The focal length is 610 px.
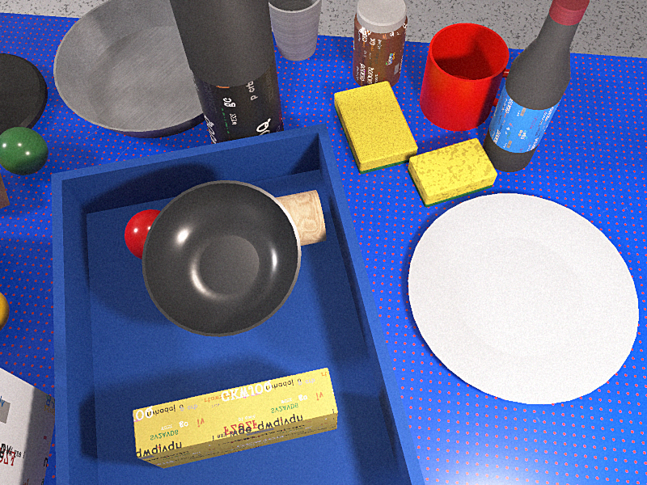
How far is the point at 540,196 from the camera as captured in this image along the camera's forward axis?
714 mm

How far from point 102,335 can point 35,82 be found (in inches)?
14.27

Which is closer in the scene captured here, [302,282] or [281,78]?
[302,282]

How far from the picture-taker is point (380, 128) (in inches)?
28.79

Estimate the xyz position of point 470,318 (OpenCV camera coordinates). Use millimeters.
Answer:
(155, 80, 643)

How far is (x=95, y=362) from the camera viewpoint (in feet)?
2.064

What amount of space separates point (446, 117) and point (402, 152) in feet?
0.254

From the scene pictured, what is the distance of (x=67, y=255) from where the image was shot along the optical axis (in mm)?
617

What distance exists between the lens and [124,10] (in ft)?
2.700

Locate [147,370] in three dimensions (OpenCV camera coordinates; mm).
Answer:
(-180, 131, 624)

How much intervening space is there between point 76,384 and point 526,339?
447 mm

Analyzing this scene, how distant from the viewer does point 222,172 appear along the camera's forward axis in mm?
697

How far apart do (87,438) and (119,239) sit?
0.736 ft

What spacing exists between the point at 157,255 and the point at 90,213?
15.3cm

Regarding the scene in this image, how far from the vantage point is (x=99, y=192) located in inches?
26.76

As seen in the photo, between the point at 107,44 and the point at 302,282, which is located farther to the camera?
the point at 107,44

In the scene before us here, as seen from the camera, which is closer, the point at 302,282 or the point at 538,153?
the point at 302,282

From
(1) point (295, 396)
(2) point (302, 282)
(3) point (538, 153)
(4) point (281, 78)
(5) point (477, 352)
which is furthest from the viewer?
(4) point (281, 78)

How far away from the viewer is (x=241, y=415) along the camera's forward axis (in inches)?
20.27

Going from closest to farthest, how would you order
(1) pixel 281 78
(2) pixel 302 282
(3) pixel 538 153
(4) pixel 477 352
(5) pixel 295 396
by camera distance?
(5) pixel 295 396 → (4) pixel 477 352 → (2) pixel 302 282 → (3) pixel 538 153 → (1) pixel 281 78

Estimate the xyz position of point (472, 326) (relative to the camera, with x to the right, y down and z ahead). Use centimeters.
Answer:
(15.7, 8.8, 63.9)

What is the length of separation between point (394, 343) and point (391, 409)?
0.109 m

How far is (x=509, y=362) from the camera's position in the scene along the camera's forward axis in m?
0.617
